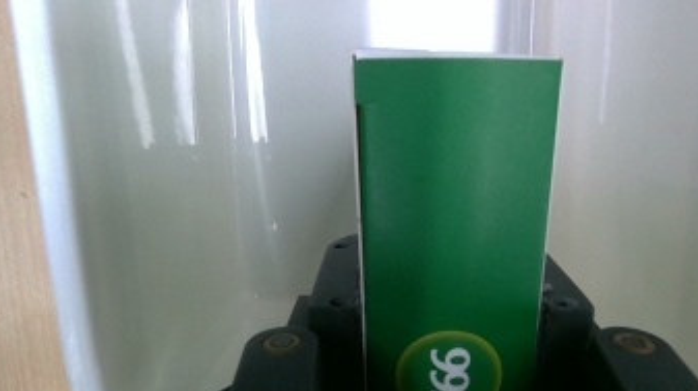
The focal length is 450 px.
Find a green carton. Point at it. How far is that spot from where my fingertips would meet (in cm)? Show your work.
Where the fingertips would meet: at (430, 274), depth ≈ 11.2 cm
Green carton: at (454, 112), depth ≈ 6.1 cm
Ahead = object depth − fingertip depth = 6.1 − 11.2 = -5.1 cm
Right of the fingertips ≈ -0.1 cm
Down from the fingertips ≈ -2.5 cm
Straight-line distance = √(ahead² + right² + down²) = √((-5.1)² + (-0.1)² + (-2.5)²) = 5.7 cm
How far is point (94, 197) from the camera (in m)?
0.112
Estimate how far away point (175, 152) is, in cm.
21.4
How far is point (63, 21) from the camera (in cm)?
10.1
